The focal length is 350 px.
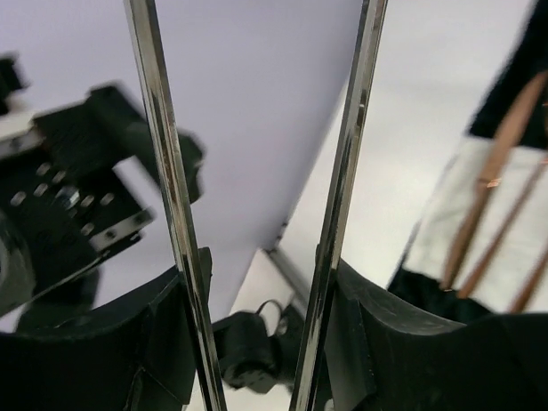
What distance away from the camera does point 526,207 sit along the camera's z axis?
0.29m

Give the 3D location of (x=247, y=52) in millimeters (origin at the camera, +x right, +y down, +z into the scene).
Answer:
(-45, -261, 600)

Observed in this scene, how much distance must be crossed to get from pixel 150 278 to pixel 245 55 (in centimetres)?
44.7

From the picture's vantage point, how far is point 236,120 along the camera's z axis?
63.1 cm

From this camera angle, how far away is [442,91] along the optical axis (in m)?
0.42

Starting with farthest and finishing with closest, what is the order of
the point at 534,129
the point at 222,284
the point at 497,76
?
the point at 222,284 → the point at 497,76 → the point at 534,129

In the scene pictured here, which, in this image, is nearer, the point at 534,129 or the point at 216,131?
the point at 534,129

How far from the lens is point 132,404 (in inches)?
2.66

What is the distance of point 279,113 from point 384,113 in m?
0.21

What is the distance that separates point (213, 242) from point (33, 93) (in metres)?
0.38

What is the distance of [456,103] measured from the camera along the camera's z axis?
15.53 inches

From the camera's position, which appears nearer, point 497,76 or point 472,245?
point 472,245

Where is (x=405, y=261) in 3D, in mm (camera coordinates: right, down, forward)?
(141, 60, 375)

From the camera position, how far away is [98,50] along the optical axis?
1.737ft

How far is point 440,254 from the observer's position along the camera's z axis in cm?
34.4

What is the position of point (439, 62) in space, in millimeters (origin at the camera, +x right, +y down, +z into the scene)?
(206, -179, 437)

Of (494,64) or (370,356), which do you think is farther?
(494,64)

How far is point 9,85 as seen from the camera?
231 mm

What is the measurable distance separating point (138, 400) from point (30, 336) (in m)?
0.04

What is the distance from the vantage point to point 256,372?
402 mm

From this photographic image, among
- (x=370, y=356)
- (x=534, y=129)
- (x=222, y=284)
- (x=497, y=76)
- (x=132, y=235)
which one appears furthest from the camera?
(x=222, y=284)

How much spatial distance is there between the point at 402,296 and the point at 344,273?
291 millimetres

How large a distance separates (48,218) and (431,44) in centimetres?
47.8
